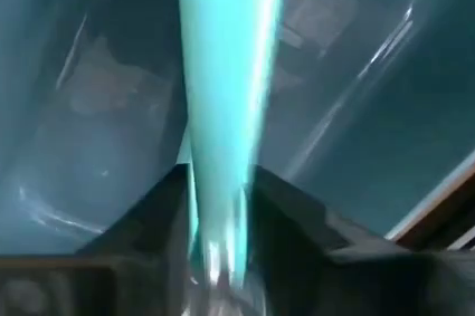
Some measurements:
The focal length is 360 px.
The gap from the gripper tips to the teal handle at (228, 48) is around 5.0 centimeters.
